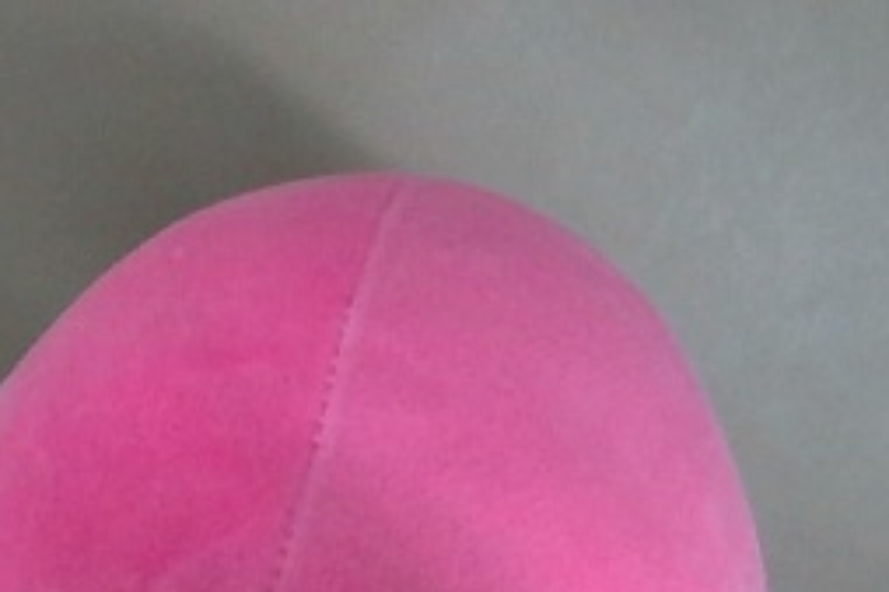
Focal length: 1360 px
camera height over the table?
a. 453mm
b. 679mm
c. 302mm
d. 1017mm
a
